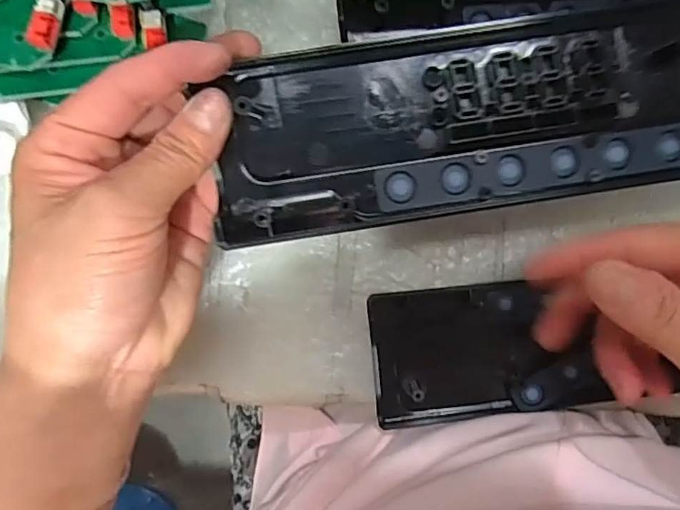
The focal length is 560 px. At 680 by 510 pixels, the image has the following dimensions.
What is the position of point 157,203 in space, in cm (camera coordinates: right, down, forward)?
(-5.8, -1.7, 19.9)

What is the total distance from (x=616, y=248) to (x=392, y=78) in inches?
4.23

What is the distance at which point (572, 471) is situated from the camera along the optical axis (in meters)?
0.213

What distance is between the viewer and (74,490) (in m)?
0.224

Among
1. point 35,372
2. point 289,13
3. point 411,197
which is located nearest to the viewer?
point 35,372

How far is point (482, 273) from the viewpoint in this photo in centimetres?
28.2

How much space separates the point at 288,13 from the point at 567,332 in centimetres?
20.0

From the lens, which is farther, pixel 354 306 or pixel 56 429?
pixel 354 306

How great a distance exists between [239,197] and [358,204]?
0.150 ft

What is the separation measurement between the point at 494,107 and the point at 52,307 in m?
0.165

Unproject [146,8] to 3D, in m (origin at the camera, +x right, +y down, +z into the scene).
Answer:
(-0.083, -0.109, 0.271)

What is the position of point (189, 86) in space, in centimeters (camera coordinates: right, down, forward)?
(-5.0, -5.9, 20.9)

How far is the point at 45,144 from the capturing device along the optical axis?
209 millimetres

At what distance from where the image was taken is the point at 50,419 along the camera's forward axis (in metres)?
0.205

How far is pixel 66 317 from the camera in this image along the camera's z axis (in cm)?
19.4

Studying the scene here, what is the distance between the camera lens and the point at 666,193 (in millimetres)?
275

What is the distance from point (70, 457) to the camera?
0.709 ft

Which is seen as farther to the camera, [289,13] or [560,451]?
[289,13]

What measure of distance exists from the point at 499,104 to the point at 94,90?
0.143 m

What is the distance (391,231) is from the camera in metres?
0.286

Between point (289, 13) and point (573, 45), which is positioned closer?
point (573, 45)

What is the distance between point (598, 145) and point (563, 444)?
0.124 metres

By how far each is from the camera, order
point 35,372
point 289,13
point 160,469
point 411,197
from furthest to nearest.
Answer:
point 160,469, point 289,13, point 411,197, point 35,372
